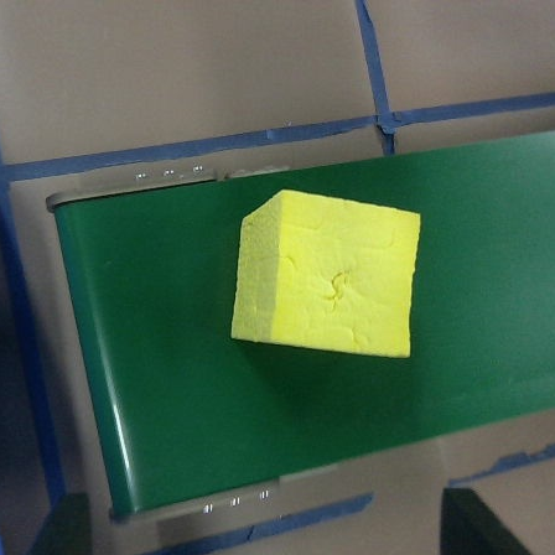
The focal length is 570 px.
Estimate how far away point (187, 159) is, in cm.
34.0
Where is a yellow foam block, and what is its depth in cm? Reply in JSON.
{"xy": [325, 260], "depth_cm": 22.4}
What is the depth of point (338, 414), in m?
0.279
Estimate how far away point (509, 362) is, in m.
0.294
